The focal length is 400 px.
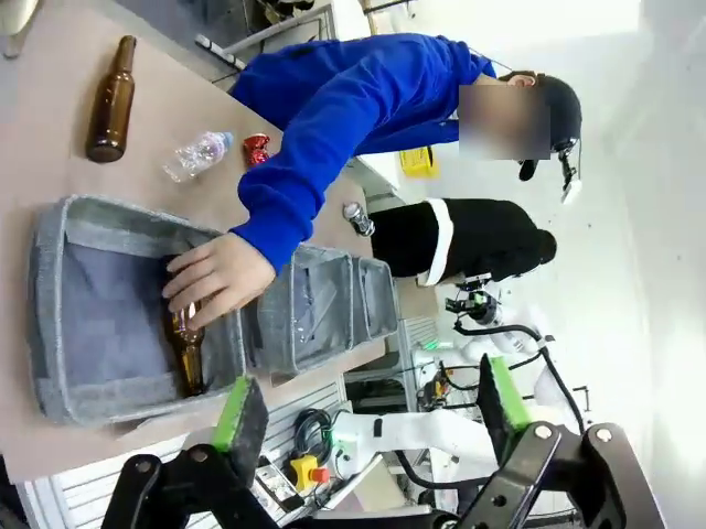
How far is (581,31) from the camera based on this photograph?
2.098m

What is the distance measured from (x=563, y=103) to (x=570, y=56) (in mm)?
2291

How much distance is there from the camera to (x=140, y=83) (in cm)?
50.1

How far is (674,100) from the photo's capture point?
77.58 inches

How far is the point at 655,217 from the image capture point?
2640 millimetres

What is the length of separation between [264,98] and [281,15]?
70.56 inches

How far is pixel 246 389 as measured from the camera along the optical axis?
126mm

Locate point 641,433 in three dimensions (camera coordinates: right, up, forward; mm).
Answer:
(2775, -1573, 2916)

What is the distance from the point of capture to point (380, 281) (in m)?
1.265

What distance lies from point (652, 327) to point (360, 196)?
10.397 ft

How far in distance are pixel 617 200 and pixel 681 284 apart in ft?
3.662

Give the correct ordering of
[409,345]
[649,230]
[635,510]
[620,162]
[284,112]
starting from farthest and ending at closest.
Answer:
[620,162]
[649,230]
[409,345]
[284,112]
[635,510]

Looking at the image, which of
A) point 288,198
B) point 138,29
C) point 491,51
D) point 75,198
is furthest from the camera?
point 491,51

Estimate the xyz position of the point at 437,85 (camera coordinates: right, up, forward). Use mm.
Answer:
(184, 405, 801)

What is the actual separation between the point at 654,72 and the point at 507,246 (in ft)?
7.451

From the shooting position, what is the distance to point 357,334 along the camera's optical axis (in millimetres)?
989

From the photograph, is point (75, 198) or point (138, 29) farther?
point (138, 29)

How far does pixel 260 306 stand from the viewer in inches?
25.07

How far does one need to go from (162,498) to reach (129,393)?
41.0cm

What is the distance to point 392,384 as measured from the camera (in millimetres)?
2330

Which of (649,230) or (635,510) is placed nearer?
(635,510)

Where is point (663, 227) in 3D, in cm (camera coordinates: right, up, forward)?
(250.3, 34.6, 253.4)

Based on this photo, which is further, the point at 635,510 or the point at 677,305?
the point at 677,305
